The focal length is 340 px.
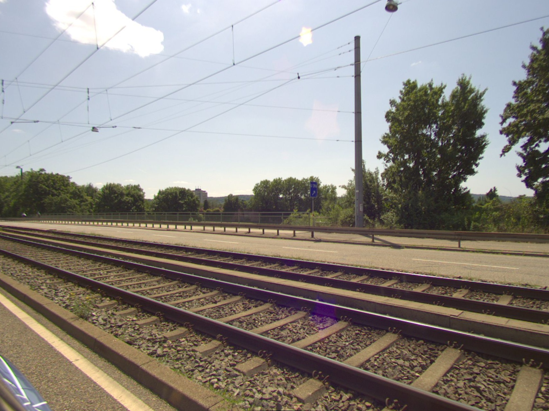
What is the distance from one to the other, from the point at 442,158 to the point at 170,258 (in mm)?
18453

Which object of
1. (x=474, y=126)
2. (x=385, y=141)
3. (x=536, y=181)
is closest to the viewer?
(x=536, y=181)

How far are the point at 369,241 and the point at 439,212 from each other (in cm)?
662

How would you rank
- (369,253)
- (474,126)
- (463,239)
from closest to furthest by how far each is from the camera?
(369,253) < (463,239) < (474,126)

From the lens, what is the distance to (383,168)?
26125mm

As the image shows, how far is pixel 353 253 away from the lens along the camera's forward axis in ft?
45.0

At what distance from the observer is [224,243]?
728 inches

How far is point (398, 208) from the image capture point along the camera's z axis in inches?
944

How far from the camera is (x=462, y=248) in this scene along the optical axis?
14.4 metres

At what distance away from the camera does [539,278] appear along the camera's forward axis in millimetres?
7833

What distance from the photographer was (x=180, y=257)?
1165 cm

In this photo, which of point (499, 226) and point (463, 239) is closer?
point (463, 239)

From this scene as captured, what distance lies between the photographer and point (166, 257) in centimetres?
1056

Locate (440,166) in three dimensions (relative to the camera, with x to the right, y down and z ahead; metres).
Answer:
(10.93, -2.50, 22.19)

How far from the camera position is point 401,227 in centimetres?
1972

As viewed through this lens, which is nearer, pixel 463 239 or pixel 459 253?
pixel 459 253

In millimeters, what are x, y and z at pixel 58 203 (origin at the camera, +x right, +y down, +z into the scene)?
(-46582, -402, 75386)

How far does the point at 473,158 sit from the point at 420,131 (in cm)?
387

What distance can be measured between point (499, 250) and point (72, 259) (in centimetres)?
1551

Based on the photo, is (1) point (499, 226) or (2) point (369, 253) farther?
(1) point (499, 226)

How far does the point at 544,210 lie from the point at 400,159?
8253mm

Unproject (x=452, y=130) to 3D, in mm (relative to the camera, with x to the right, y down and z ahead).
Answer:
(12287, -5003, 23191)

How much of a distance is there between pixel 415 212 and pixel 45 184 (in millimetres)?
84115
